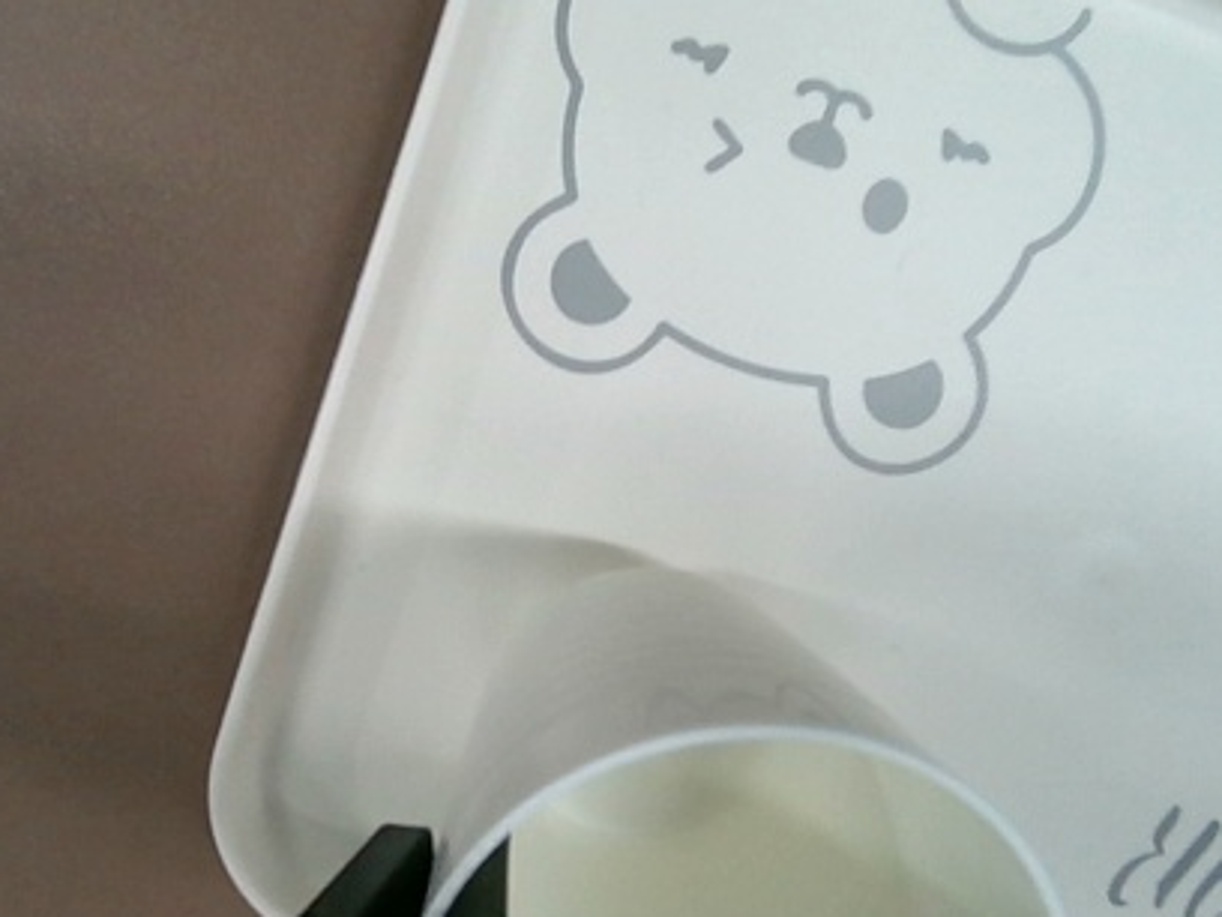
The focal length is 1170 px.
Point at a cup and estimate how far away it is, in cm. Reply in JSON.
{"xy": [705, 807], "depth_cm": 21.5}
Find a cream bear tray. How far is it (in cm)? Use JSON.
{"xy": [912, 238], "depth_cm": 21.2}
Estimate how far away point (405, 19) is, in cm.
20.5
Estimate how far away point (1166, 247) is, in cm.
21.5
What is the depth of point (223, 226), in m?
0.21
